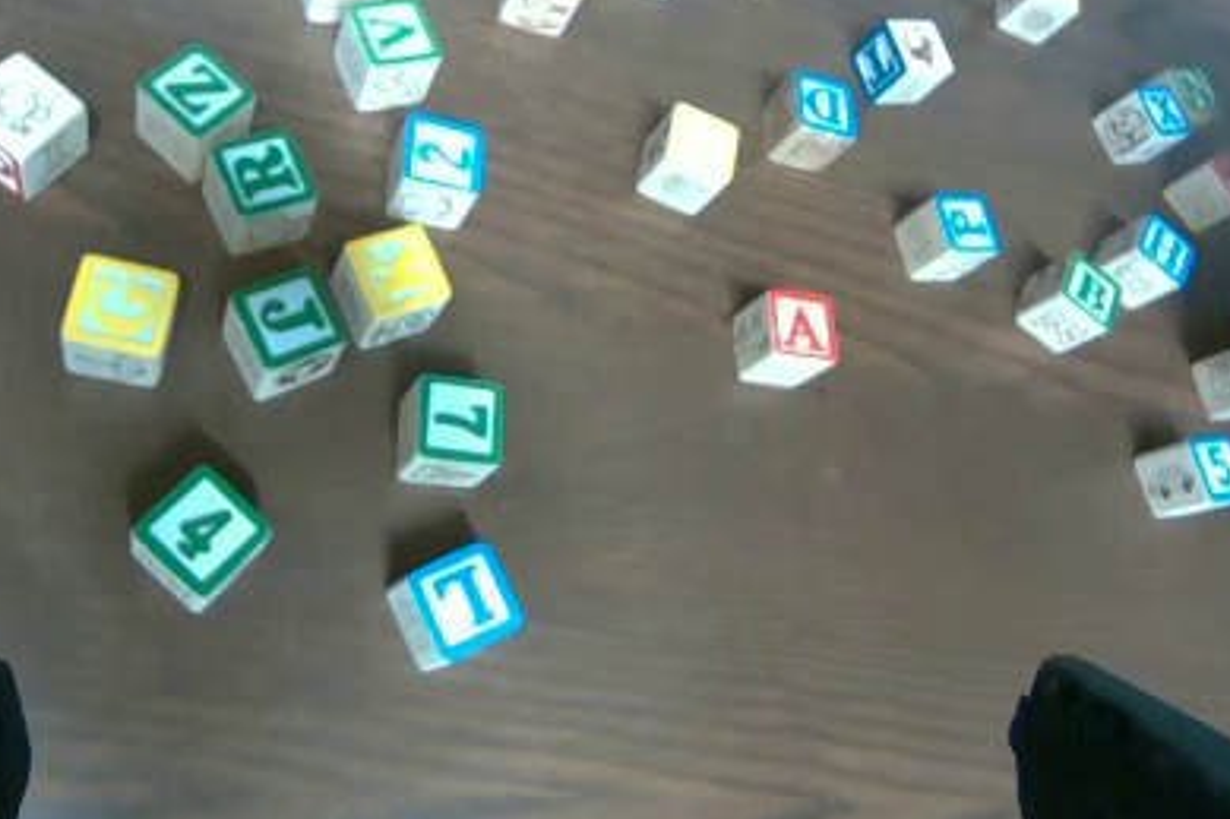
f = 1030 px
How wide is the blue block seen at (x=450, y=605), so I know how far to open the claw? I need it in millimeters. 38 mm
What's the distance from my viewpoint to the blue block seen at (x=450, y=605)? I need it in millimeters. 323 mm
